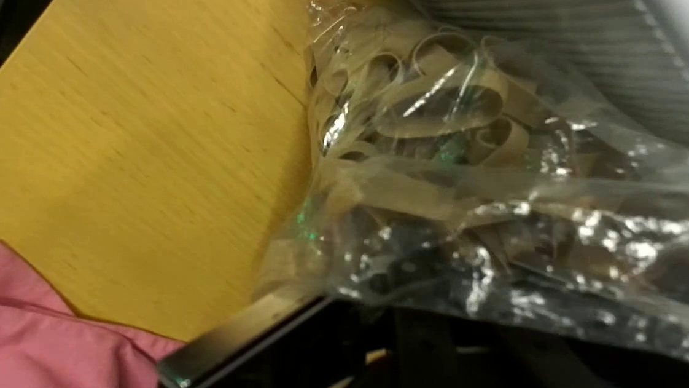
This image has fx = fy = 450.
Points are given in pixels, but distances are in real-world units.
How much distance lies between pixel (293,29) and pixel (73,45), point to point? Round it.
12 centimetres
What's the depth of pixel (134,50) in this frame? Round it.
25 centimetres
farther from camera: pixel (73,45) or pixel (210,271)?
Pixel (210,271)
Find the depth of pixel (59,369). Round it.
29 centimetres
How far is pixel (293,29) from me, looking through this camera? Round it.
26 centimetres
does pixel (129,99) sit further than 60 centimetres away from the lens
No
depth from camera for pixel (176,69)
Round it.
26 centimetres
